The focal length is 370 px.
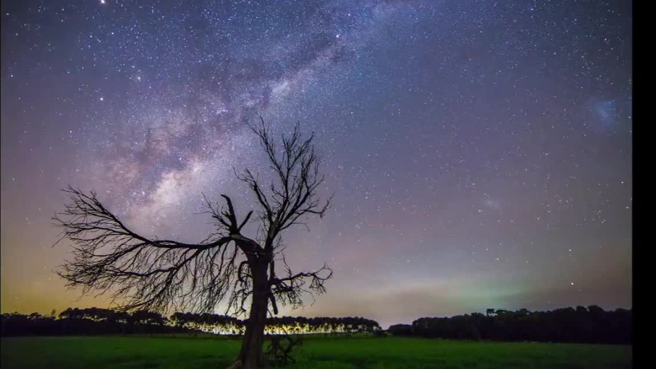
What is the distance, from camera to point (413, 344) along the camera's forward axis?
98.7ft

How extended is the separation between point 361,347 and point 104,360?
54.4 ft

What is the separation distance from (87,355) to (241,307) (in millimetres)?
11454

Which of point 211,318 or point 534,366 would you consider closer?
point 211,318

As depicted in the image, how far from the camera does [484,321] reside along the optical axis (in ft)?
93.6

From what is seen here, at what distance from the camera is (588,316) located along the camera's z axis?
25036 millimetres

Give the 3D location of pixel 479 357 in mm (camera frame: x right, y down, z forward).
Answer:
(7744, 8865, 19322)

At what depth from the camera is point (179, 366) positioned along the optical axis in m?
13.3

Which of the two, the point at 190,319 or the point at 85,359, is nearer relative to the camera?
the point at 190,319

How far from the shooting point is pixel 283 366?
13.7 m

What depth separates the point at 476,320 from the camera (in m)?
28.7

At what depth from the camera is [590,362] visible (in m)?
17.0

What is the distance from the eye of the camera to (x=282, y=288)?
14016 millimetres

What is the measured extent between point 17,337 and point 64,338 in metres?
3.44

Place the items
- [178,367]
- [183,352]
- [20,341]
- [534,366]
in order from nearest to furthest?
[178,367] < [534,366] < [183,352] < [20,341]

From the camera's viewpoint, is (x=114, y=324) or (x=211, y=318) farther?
(x=114, y=324)

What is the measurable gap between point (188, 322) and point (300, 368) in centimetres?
435

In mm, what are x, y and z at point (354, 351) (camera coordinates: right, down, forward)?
(1575, 10041, 22336)

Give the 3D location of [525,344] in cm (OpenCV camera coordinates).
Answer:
(1531, 1242, 2927)

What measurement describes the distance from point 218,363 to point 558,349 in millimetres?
21021

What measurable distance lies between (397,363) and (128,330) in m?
11.8

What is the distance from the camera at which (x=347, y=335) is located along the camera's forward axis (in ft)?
109

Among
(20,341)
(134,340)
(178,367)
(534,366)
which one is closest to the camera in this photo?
(178,367)
